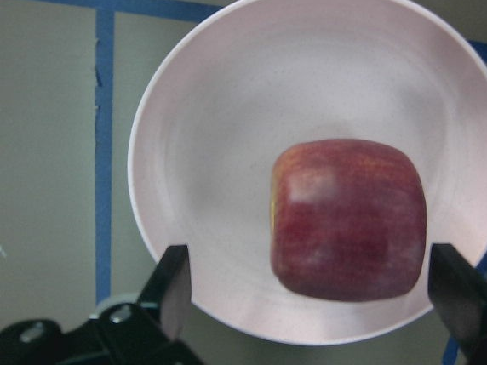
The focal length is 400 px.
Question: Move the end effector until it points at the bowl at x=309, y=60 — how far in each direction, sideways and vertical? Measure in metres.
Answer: Right: 0.003 m, then up: 0.078 m.

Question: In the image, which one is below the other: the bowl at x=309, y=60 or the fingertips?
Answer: The fingertips.

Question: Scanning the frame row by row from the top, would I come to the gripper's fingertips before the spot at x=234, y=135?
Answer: No.

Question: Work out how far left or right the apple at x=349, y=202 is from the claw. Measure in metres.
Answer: Right: 0.016 m.

